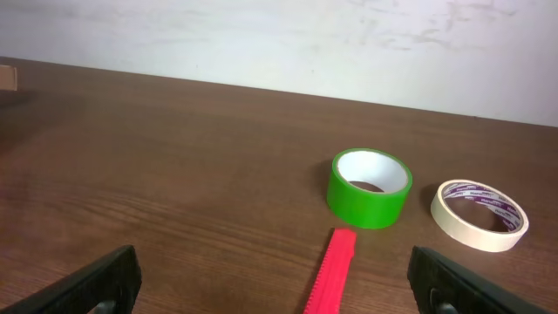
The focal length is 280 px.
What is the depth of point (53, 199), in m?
0.338
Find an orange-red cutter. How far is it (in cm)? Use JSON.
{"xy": [332, 270], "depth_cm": 26.5}
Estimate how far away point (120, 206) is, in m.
0.334
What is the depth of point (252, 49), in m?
0.597
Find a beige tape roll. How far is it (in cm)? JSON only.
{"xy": [479, 215], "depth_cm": 34.2}
